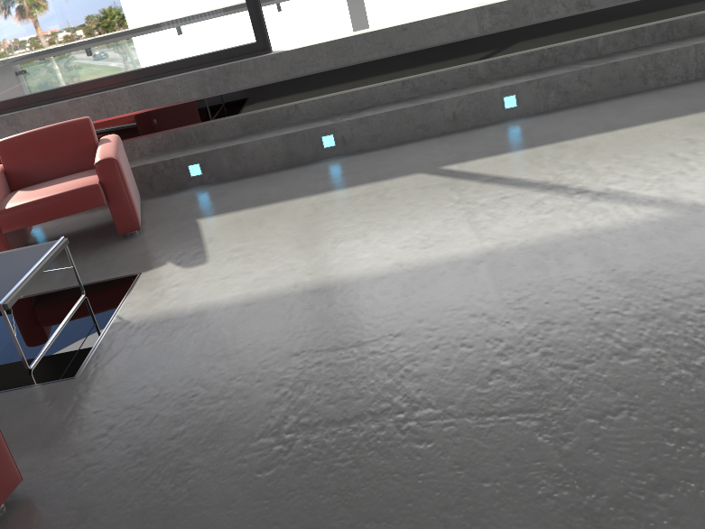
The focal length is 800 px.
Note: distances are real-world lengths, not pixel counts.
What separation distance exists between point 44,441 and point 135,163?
415 centimetres

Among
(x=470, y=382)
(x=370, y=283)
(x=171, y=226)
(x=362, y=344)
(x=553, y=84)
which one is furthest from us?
(x=553, y=84)

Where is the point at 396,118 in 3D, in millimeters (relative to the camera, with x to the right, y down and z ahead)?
(396, -1307, 7160)

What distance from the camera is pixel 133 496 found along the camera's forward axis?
3.21 meters

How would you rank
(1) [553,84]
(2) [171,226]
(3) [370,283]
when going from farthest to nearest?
(1) [553,84] → (2) [171,226] → (3) [370,283]

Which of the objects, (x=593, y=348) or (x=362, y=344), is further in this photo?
(x=362, y=344)

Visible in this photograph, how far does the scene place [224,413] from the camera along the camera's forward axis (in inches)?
143

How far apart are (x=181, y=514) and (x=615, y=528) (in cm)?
156

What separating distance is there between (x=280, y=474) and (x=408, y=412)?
585mm

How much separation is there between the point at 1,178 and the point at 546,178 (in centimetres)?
436

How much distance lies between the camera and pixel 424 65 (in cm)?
736

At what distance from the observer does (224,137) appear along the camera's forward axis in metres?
7.63

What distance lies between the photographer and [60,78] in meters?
7.60

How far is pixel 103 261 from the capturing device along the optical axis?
236 inches

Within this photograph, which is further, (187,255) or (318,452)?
(187,255)

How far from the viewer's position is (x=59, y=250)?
5098mm

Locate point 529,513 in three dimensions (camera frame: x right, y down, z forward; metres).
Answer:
(0.58, 0.82, 2.65)

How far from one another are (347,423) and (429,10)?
724 cm

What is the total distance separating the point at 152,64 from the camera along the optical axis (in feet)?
24.8

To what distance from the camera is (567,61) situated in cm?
734

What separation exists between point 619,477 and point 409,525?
0.72 meters

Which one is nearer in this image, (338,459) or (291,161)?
(338,459)

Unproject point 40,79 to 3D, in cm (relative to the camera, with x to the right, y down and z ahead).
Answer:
(-299, -177, 761)
